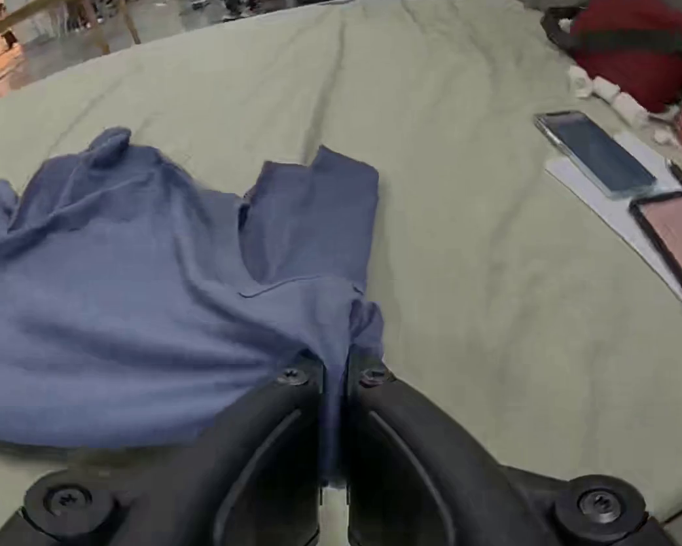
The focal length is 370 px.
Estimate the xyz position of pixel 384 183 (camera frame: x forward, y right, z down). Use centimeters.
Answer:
(31.3, 3.8, -7.7)

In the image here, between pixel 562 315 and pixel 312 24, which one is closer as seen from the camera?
pixel 562 315

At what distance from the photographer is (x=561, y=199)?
0.28 m

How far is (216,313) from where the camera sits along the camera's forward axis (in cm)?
21.1

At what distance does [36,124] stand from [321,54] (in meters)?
0.61

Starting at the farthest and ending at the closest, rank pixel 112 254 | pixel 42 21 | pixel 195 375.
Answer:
pixel 42 21 → pixel 112 254 → pixel 195 375

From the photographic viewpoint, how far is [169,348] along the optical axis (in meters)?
0.20

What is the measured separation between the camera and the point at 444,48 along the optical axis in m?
0.50

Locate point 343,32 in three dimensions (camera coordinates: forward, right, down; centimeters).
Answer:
(60.8, 0.6, -45.7)

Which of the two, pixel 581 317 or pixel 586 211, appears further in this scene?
pixel 586 211

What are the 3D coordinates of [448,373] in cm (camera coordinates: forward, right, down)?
(20.8, 6.1, 6.0)

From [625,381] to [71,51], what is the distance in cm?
567.8

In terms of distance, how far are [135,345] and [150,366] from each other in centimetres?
1.6

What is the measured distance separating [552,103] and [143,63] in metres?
0.83

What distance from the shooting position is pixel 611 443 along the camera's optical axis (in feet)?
0.53

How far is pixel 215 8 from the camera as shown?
123.18 inches

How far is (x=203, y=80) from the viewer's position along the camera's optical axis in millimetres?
529

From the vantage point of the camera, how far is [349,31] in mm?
610

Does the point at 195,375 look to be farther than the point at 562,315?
No

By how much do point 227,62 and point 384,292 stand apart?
1.839ft

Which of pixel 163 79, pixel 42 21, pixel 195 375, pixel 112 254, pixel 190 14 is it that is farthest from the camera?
pixel 42 21

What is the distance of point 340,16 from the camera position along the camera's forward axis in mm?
708

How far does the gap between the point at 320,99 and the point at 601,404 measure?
1.403 ft
